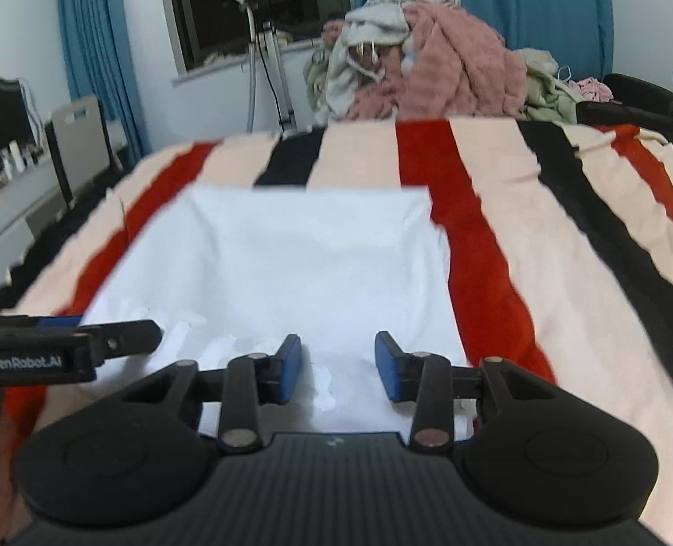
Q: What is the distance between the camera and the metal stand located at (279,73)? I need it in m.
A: roughly 1.134 m
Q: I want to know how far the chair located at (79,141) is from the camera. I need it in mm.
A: roughly 925 mm
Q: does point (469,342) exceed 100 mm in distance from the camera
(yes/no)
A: yes
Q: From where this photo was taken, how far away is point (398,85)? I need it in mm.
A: roughly 940 mm
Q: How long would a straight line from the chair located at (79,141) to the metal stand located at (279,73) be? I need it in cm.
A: roughly 86.5 cm
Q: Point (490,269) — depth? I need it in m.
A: roughly 0.243 m
